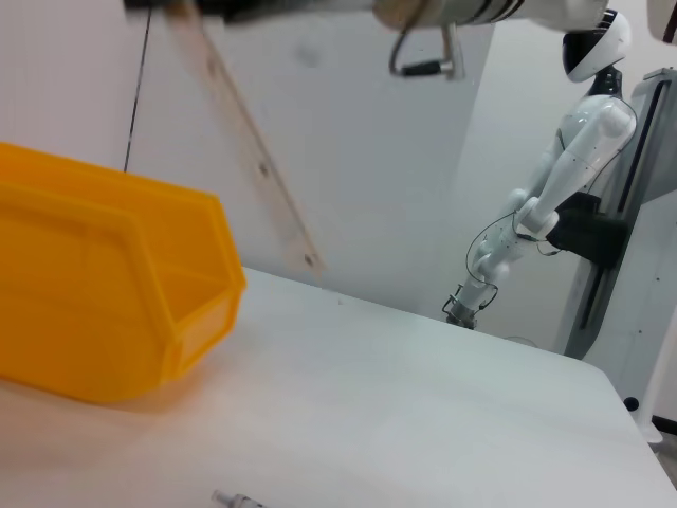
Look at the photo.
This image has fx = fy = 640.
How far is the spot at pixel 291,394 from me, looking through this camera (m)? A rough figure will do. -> 0.46 m
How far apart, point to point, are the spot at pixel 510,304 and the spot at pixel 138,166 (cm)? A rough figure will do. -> 175 cm
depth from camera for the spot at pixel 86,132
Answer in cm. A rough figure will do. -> 72 cm
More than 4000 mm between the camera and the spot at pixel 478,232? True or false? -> False
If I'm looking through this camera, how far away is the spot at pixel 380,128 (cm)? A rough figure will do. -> 76 cm
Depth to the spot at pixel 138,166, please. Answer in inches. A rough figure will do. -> 32 in
